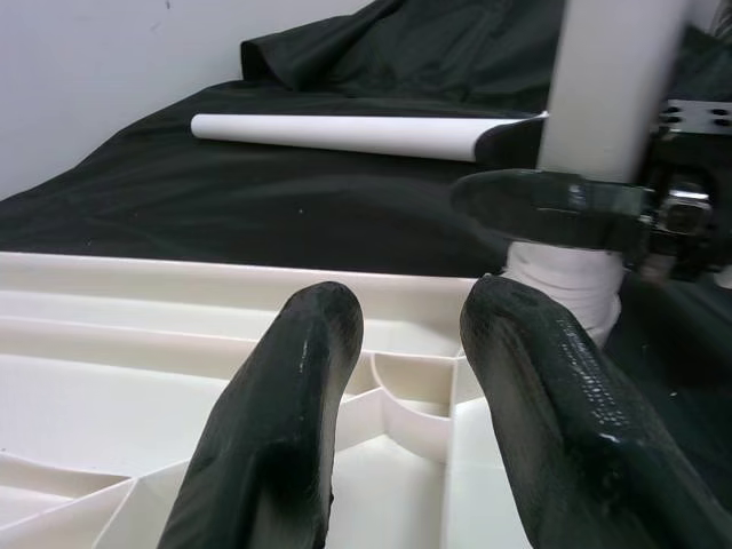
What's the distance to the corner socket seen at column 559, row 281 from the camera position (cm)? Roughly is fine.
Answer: 18 centimetres.
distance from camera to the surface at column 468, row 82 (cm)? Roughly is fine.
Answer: 57 centimetres.
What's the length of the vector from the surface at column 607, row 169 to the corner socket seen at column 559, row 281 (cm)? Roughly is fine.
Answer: 4 centimetres.
